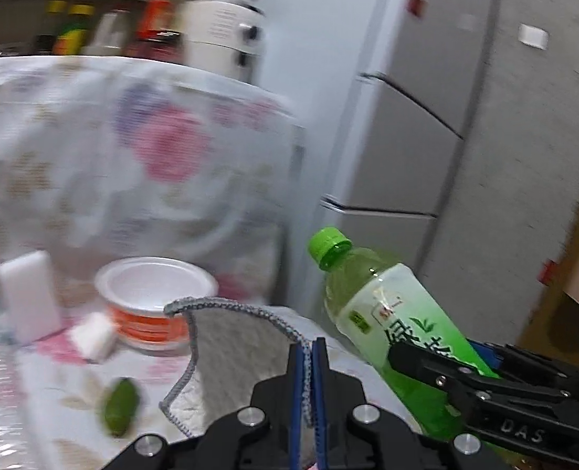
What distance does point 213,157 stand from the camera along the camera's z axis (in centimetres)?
45.4

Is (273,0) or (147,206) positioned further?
(273,0)

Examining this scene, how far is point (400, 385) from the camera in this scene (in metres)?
0.170

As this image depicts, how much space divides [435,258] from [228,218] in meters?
0.832

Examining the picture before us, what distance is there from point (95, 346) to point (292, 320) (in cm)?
29.0

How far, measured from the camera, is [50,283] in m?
0.310

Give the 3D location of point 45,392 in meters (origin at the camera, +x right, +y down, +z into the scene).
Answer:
(-0.249, 0.146, 0.227)

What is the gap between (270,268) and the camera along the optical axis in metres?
0.557

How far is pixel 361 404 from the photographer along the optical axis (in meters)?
0.077

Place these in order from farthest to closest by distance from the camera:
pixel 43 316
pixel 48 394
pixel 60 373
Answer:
pixel 43 316 > pixel 60 373 > pixel 48 394

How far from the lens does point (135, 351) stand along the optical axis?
1.117 feet

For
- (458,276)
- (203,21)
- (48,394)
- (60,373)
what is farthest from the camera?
(458,276)

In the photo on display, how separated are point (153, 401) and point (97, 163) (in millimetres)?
285

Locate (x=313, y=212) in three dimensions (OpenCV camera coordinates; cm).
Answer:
(5.0, -4.7, 67.1)

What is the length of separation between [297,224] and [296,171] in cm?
11.7

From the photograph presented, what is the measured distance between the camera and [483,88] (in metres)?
0.872

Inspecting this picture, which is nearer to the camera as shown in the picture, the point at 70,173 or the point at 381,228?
the point at 70,173

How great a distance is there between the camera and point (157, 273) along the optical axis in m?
0.420

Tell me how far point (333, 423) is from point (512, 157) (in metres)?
1.078

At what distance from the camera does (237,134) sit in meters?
0.472

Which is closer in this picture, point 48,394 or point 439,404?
point 439,404

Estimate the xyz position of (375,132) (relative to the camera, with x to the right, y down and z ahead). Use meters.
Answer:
(0.162, -0.200, 0.586)

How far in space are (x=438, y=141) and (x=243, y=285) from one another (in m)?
0.627
